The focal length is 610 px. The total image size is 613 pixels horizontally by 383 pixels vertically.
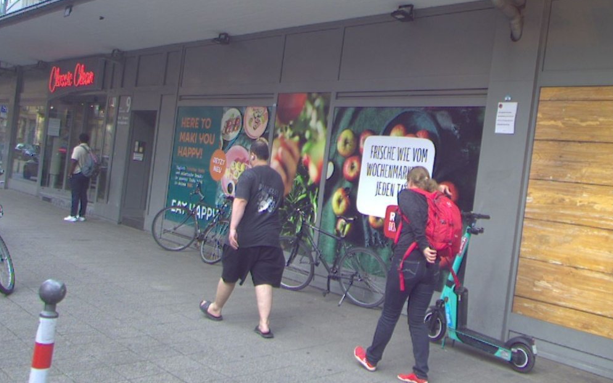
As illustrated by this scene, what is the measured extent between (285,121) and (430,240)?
15.5 feet

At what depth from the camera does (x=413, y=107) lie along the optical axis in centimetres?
690

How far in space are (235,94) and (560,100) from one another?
543 centimetres

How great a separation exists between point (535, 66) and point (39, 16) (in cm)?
895

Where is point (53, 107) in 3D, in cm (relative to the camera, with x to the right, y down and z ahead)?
(-727, -233, 1835)

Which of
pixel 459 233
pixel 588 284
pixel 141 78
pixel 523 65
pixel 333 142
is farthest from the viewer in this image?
pixel 141 78

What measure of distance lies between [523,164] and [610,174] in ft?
2.68

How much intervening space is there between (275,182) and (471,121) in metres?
2.23

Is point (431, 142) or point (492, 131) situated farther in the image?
point (431, 142)

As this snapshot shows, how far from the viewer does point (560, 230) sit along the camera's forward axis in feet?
18.0

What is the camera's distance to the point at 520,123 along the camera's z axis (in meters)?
5.74

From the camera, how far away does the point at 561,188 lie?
217 inches

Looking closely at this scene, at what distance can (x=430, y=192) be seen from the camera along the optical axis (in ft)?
15.1

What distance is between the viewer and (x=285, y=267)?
5.62 m

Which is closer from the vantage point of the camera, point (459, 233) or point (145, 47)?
point (459, 233)

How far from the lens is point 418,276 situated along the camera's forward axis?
4364mm

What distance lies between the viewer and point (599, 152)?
5.26 meters

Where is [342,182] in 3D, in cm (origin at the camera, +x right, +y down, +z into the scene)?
(47, -11, 771)

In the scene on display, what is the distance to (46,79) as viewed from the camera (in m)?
16.4

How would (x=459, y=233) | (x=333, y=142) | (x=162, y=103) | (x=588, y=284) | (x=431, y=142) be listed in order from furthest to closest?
(x=162, y=103) → (x=333, y=142) → (x=431, y=142) → (x=588, y=284) → (x=459, y=233)

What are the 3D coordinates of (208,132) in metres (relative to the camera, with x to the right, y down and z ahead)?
(-1.58, -0.92, 10.17)

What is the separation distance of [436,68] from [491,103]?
37.1 inches
